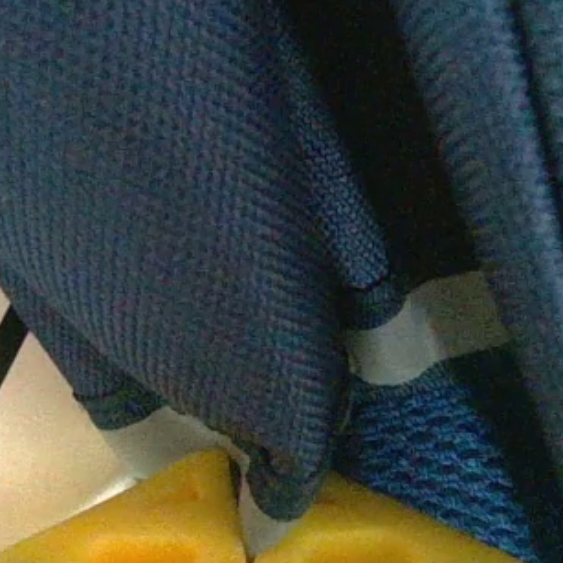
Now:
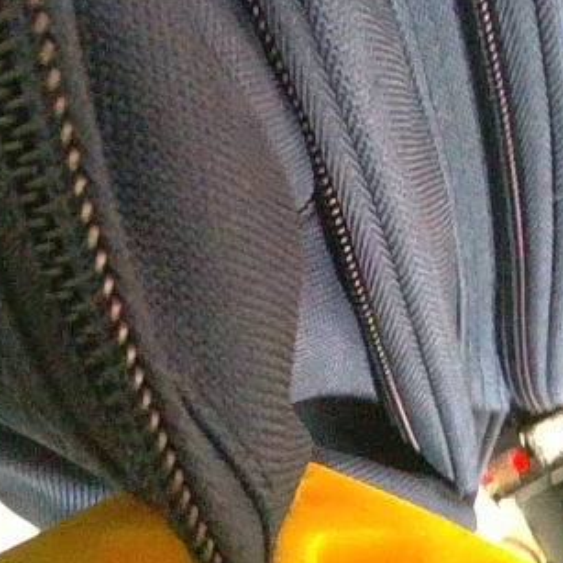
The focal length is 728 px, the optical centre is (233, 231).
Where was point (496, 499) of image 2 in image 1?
out of view
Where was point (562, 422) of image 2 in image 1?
out of view
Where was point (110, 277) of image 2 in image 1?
moved
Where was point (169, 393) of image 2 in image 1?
moved
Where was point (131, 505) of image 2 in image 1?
on the gripper
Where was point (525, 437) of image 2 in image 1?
out of view
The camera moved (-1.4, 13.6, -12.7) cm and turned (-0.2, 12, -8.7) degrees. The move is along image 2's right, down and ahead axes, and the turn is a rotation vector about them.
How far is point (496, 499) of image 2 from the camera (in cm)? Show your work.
In image 1: out of view, so can't triangulate
Depth by eye ≈ 28.1 cm
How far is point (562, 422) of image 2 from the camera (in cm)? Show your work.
In image 1: out of view, so can't triangulate
Depth by eye ≈ 27.1 cm
